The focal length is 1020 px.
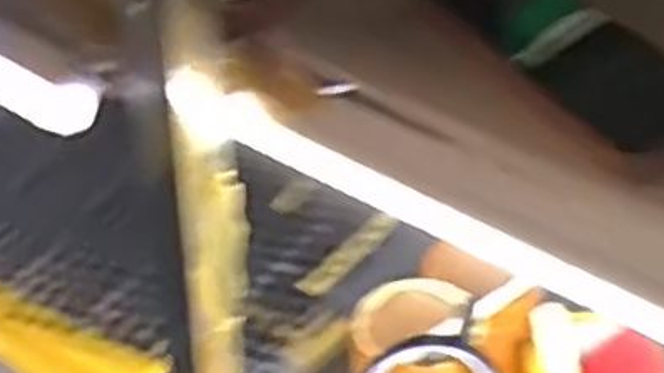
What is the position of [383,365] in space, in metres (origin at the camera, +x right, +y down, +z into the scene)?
(0.031, 0.108, 0.610)

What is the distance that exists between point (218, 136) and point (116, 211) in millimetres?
397

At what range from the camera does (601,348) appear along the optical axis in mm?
688

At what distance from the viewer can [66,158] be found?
947 mm

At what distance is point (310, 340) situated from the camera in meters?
0.782

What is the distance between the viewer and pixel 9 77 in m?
0.513

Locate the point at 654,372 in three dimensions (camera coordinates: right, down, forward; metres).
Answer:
(0.217, 0.125, 0.668)

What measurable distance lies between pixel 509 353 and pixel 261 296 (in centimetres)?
22.2

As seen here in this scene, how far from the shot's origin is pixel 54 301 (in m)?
0.821

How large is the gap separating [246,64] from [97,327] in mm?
371

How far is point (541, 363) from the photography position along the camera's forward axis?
68.6 cm

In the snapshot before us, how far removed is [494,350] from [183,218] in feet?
0.889

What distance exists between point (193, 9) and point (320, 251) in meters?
0.420

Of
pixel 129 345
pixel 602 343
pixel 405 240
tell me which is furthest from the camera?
pixel 405 240

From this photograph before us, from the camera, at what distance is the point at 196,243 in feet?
1.740

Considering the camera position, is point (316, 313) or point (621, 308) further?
point (316, 313)

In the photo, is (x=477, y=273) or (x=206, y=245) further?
(x=477, y=273)

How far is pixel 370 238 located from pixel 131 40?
1.337 feet

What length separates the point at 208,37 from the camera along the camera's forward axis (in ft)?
1.555

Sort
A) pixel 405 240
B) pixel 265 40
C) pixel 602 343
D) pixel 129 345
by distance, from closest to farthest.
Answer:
pixel 265 40 < pixel 602 343 < pixel 129 345 < pixel 405 240

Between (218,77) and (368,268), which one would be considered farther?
(368,268)

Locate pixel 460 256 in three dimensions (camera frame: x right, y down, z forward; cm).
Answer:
(9.1, 4.9, 71.4)

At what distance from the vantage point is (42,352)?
0.766 metres
